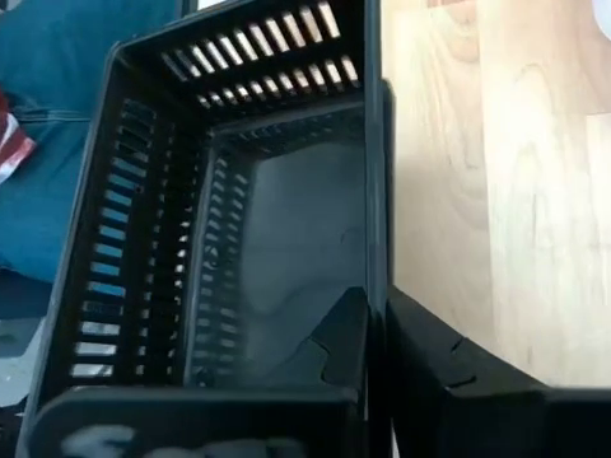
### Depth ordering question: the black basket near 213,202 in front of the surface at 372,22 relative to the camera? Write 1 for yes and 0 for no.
0

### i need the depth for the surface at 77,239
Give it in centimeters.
15.0 centimeters.

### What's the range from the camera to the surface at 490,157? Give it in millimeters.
204 millimeters.

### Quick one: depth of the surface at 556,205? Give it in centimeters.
18.9 centimeters.

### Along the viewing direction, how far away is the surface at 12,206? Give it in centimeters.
53.2 centimeters.

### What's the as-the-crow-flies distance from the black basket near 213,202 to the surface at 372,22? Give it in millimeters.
104 millimeters.

